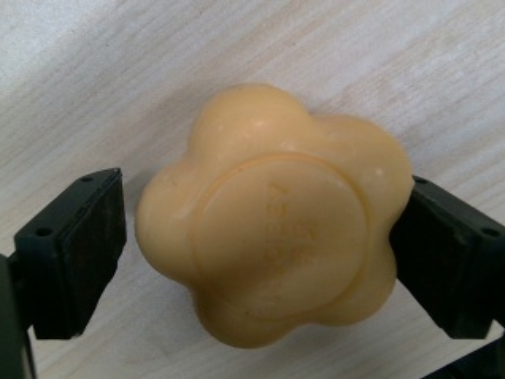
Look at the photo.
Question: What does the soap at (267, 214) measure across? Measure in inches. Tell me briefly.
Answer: Approximately 2.3 in.

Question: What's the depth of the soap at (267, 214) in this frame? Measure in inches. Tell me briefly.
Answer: Its depth is about 2.7 in.

